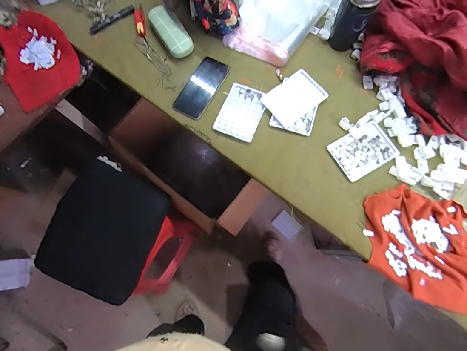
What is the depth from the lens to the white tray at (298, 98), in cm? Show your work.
Edges: (272, 115), (316, 82)
True size across the line of sight ≈ 12.8 cm
Size in pixels = sqrt((316 - 272)^2 + (115 - 82)^2) = 55 px
Focal length ≈ 260 px
Distance from the camera = focal length * true size / size in pixels = 260 * 12.8 / 55 = 60.5 cm
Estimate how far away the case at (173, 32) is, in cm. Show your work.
Edges: (155, 6), (186, 56)
True size across the line of sight ≈ 14.6 cm
Size in pixels = sqrt((186 - 155)^2 + (56 - 6)^2) = 59 px
Distance from the camera = focal length * true size / size in pixels = 260 * 14.6 / 59 = 64.3 cm
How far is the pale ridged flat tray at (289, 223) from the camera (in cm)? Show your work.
Edges: (276, 216), (297, 235)
True size across the line of sight ≈ 13.8 cm
Size in pixels = sqrt((297 - 276)^2 + (235 - 216)^2) = 28 px
Distance from the camera = focal length * true size / size in pixels = 260 * 13.8 / 28 = 128.1 cm
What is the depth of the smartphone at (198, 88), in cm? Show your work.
Edges: (218, 61), (183, 114)
True size across the line of sight ≈ 15.4 cm
Size in pixels = sqrt((218 - 183)^2 + (114 - 61)^2) = 64 px
Distance from the camera = focal length * true size / size in pixels = 260 * 15.4 / 64 = 62.6 cm
